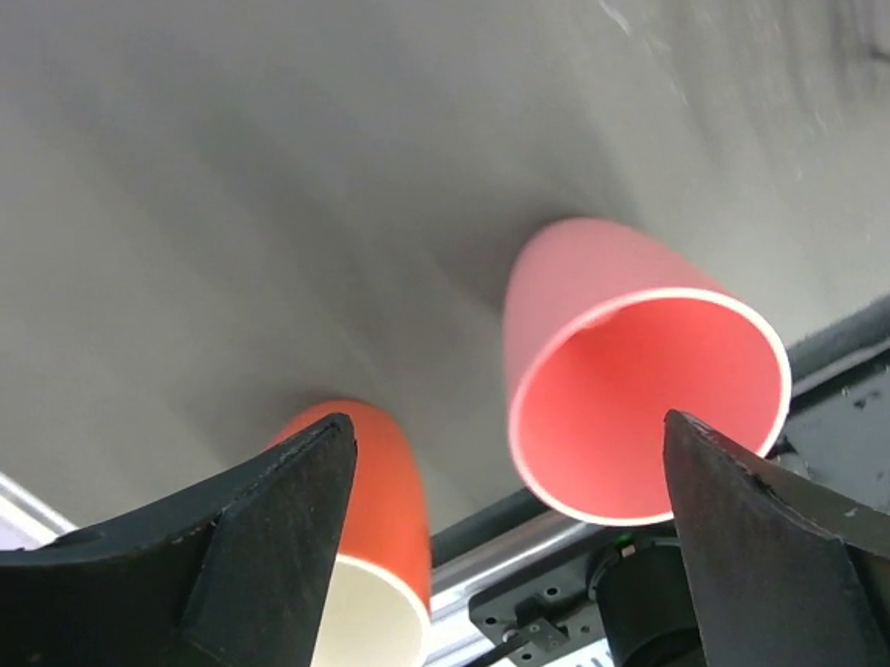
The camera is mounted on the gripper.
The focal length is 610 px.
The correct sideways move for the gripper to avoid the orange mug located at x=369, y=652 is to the right.
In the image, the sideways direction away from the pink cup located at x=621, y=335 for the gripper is left.
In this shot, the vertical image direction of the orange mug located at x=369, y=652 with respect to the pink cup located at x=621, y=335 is down.
